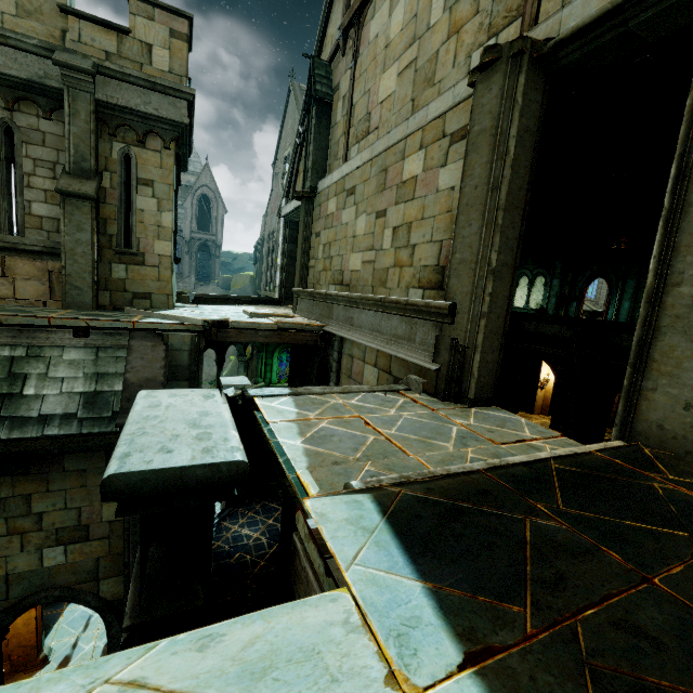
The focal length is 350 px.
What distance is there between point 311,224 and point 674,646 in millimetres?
11442

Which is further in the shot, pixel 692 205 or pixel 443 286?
pixel 443 286

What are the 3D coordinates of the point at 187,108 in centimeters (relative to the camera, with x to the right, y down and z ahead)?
(-375, -562, 819)

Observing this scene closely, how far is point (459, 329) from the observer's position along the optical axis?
463 cm

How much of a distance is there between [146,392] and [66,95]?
724cm

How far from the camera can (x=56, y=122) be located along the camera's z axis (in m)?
7.17

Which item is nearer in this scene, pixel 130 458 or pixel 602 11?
pixel 130 458

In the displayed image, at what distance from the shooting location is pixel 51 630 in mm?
10211

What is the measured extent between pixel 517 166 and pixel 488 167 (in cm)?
34

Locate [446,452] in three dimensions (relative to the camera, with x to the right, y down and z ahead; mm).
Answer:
(904, 953, 3127)

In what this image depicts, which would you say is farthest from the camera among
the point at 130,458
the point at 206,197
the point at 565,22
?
the point at 206,197

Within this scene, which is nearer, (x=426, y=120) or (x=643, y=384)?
(x=643, y=384)

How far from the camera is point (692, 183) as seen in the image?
8.55 feet

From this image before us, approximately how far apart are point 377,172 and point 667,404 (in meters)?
6.60

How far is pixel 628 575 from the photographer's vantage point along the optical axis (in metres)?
1.33

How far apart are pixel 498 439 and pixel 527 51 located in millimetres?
4402

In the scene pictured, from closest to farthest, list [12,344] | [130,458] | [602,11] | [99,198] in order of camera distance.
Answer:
1. [130,458]
2. [602,11]
3. [12,344]
4. [99,198]

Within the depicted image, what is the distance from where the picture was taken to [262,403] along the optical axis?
3980 millimetres

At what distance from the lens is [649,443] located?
2.80 meters

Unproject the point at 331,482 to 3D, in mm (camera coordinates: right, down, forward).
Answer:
(-103, 954, 2432)

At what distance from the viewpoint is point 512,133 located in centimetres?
413

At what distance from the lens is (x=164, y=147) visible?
26.2 feet

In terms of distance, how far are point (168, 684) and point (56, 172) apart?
9.70 m
